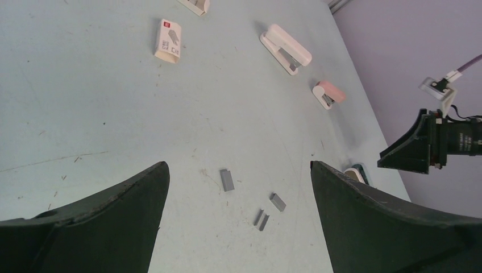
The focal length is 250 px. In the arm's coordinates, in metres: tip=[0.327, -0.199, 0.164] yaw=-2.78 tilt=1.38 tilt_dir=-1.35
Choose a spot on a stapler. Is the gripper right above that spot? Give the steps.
Stapler: at (290, 53)
Spot straight below the gripper: (155, 205)
Offset right in the image ≈ 0.202 m
Offset up in the image ≈ 0.303 m
Image right, in the arm's axes = (cos(yaw), sin(yaw)) = (cos(-2.78), sin(-2.78)) = (-0.935, -0.354)
Image up, in the arm's axes = (-sin(yaw), cos(yaw)) = (0.354, -0.935)
Move = offset right * image right + offset up * image up = 0.202 * (-0.935, -0.354) + 0.303 * (0.354, -0.935) = (-0.082, -0.355) m
New position = tip + move = (0.327, -0.199) + (-0.082, -0.355) = (0.245, -0.554) m
Length of the move = sqrt((-0.082)^2 + (-0.355)^2) = 0.364 m
Lined up (within 0.02 m)? 0.364 >= 0.02, so no
